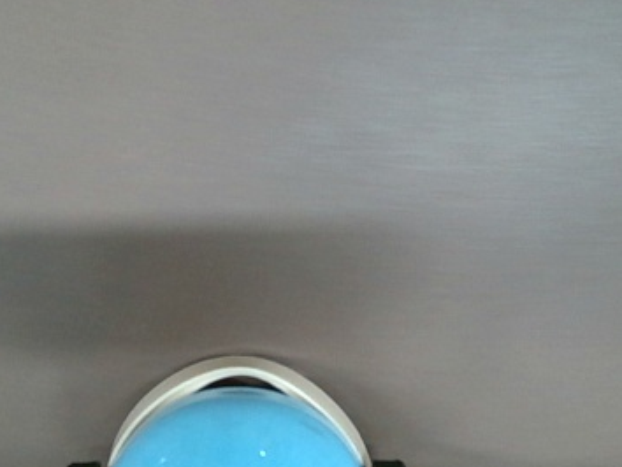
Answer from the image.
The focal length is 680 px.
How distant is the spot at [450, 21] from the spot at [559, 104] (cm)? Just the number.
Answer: 3.1
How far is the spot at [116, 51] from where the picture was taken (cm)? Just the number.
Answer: 15.7
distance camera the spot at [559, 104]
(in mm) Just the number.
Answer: 158
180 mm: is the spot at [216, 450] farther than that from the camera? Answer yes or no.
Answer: no
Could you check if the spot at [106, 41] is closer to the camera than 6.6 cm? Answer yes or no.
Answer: no
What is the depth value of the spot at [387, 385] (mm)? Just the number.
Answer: 161
